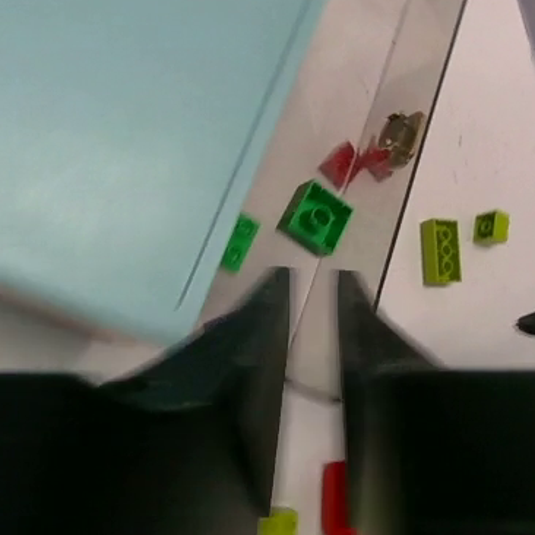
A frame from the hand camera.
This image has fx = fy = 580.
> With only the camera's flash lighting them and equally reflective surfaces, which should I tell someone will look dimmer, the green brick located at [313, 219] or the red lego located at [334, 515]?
The red lego.
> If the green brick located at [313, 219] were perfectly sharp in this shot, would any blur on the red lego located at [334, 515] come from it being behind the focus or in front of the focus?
Behind the focus.
